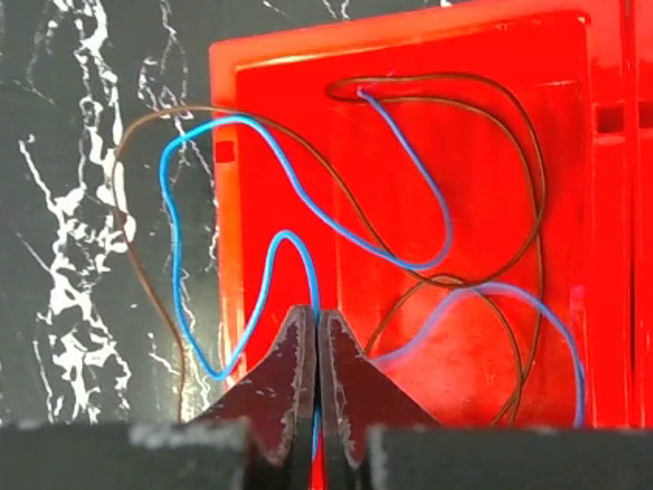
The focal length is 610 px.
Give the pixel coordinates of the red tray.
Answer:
[473,65]

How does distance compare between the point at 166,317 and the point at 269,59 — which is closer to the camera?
the point at 269,59

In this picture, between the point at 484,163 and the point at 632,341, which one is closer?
the point at 632,341

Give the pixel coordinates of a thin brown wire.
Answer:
(523, 158)

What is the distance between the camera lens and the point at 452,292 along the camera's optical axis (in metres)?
0.24

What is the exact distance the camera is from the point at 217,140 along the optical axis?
19.3cm

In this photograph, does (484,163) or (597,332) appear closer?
(597,332)

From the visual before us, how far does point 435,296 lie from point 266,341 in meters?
0.08

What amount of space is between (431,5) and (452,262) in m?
0.10

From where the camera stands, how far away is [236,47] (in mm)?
187

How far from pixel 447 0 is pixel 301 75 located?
8.7cm

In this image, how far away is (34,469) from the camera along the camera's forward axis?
0.03m

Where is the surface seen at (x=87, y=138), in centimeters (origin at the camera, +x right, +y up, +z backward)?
(-12.4, 5.5, -31.3)

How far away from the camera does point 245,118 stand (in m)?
0.19

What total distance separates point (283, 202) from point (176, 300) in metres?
0.11

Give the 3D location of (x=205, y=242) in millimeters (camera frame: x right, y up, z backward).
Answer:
(-58, 1, -291)

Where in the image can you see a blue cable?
(286, 236)

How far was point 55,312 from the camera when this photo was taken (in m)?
0.33

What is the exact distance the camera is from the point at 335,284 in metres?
0.26

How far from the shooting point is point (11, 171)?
0.34 meters
